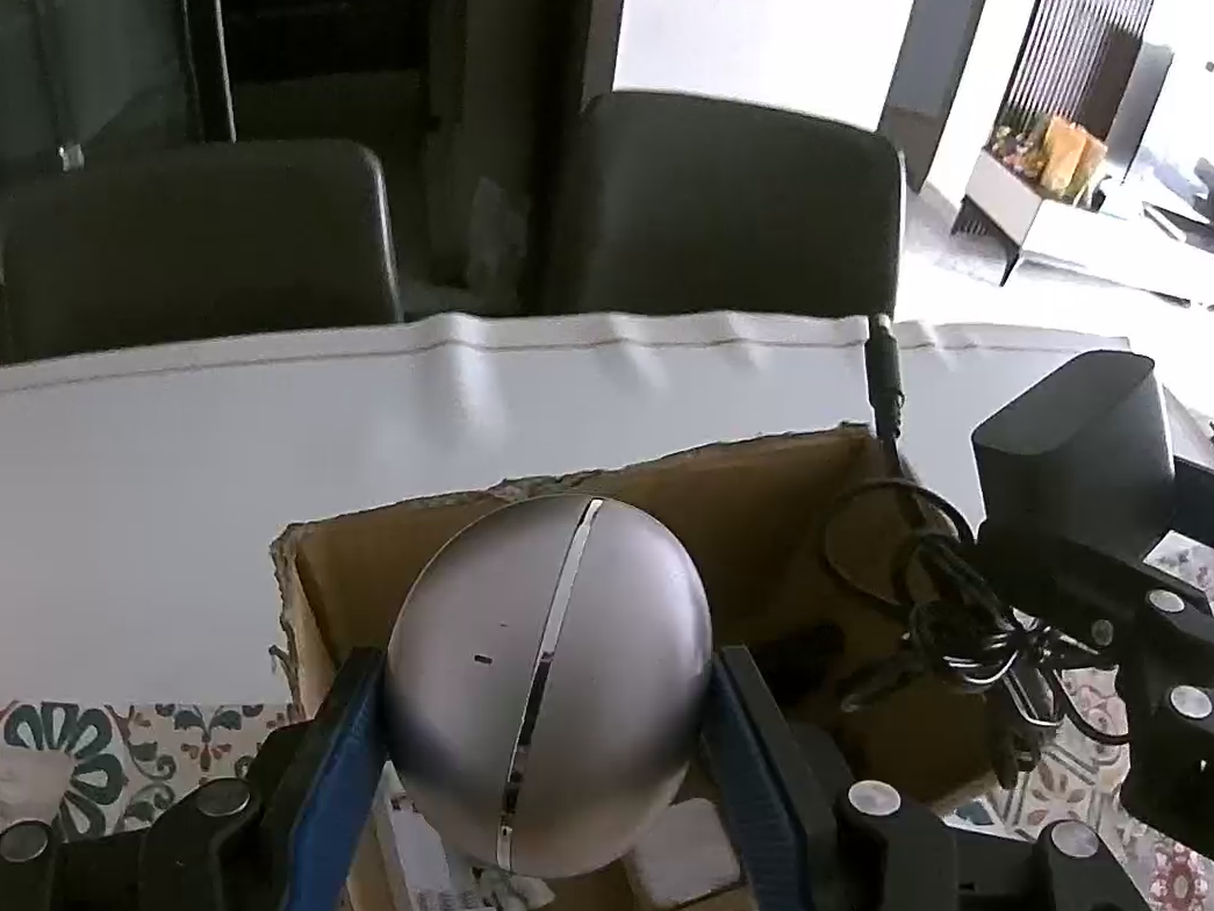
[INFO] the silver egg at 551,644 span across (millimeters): 49
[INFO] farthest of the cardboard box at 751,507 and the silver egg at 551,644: cardboard box
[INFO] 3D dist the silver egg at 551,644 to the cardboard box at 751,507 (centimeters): 20.4
